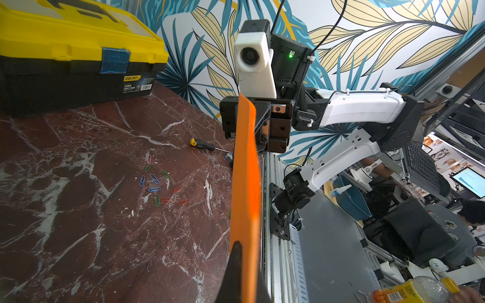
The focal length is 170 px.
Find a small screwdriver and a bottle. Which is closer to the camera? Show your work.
Small screwdriver: at (201, 144), depth ≈ 56.0 cm
Bottle: at (337, 192), depth ≈ 87.0 cm
Compare the depths: 56.0 < 87.0
Answer: small screwdriver
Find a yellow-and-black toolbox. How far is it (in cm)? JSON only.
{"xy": [81, 55], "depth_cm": 32.9}
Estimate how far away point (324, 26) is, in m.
0.58
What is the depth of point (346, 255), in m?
0.63
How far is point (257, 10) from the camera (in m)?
0.58
